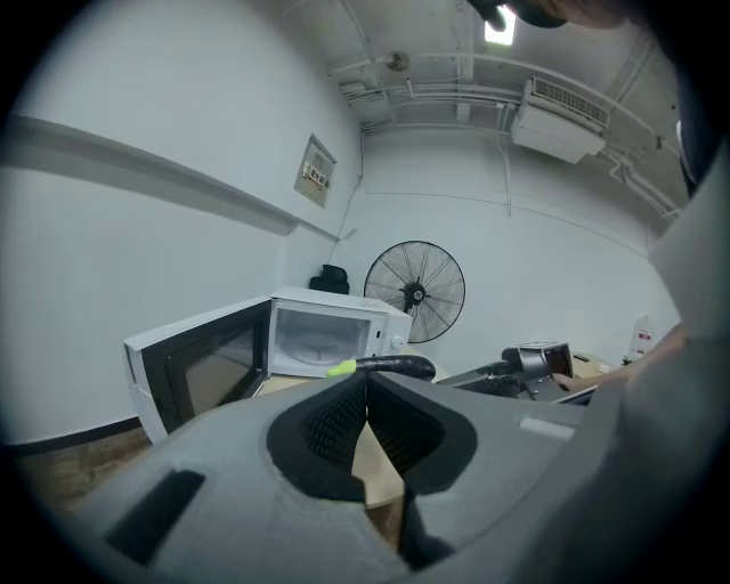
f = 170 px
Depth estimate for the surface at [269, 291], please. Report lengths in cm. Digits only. 136.3
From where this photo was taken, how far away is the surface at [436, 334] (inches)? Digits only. 51.4
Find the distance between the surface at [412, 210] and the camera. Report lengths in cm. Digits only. 178.6
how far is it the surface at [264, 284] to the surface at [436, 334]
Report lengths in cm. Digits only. 145.8
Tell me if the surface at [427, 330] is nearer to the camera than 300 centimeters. Yes
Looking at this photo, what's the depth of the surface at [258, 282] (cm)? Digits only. 124.1
